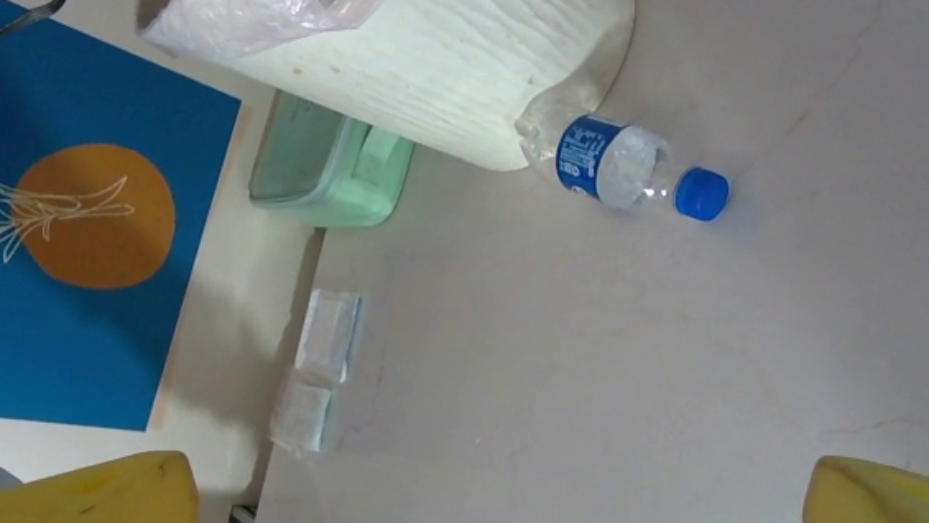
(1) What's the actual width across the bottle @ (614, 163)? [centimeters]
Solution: Roughly 5.3 centimeters.
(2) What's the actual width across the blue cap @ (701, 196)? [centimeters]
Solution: Roughly 3.2 centimeters.
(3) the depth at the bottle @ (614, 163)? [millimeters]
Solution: Roughly 420 millimeters.
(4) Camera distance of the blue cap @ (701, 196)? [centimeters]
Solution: Roughly 38.5 centimeters.
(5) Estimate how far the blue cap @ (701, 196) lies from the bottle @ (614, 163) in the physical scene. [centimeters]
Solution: Roughly 6.2 centimeters.
